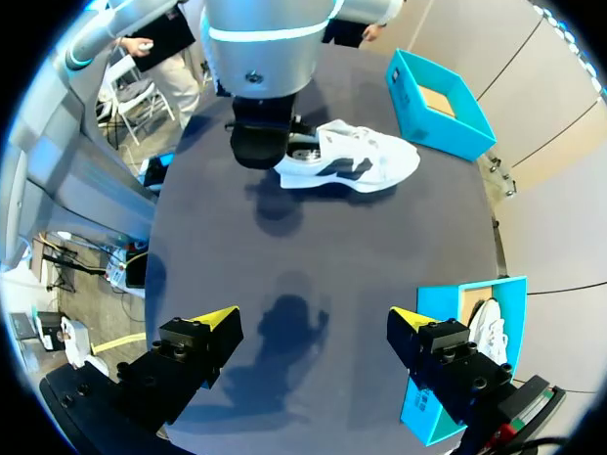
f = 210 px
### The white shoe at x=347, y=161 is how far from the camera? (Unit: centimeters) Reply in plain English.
From the viewpoint of this photo, the white shoe at x=347, y=161 is 32.1 cm away.

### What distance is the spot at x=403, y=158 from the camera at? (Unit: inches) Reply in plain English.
The spot at x=403, y=158 is at a depth of 13.0 in.

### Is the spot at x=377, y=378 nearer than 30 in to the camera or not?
Yes.

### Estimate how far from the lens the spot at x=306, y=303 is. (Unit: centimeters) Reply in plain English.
The camera is separated from the spot at x=306, y=303 by 38.9 cm.

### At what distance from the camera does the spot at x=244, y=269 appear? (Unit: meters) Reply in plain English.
The spot at x=244, y=269 is at a depth of 0.403 m.

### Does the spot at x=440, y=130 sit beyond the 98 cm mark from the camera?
No.

